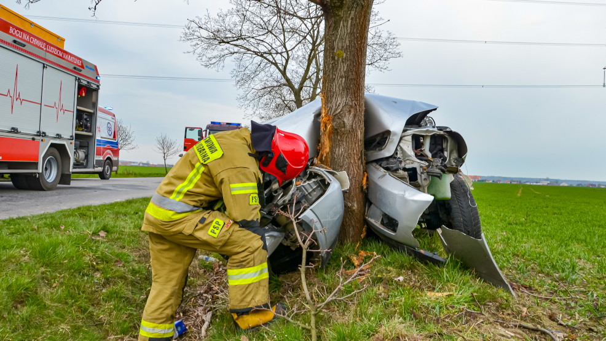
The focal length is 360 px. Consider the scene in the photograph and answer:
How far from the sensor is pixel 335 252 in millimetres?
3570

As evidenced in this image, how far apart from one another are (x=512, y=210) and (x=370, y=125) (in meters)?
9.03

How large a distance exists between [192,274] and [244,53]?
1282 cm

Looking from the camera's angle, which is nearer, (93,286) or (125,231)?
(93,286)

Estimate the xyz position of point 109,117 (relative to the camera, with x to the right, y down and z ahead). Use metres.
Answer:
(-6.90, -1.91, 12.85)

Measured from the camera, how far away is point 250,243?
2525mm

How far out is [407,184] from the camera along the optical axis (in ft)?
11.1

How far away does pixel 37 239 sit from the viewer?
362 centimetres

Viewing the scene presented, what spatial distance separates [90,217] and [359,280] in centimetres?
394

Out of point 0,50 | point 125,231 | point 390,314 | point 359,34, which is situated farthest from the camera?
point 0,50

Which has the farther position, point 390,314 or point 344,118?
point 344,118

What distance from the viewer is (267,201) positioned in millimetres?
3475

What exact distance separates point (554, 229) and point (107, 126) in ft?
43.6

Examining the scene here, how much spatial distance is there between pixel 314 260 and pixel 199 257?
5.77ft

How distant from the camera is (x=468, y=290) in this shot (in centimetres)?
270

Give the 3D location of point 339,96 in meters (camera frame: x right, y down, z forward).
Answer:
(0.39, -0.80, 3.86)

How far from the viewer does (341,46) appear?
384cm

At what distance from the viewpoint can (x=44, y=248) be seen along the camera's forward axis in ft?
11.3

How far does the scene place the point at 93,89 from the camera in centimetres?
997

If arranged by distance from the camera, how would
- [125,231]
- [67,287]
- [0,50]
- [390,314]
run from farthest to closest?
[0,50] → [125,231] → [67,287] → [390,314]

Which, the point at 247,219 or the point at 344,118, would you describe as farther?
the point at 344,118

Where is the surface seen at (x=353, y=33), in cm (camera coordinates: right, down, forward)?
(53, -145, 380)

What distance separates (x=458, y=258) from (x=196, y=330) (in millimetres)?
2363
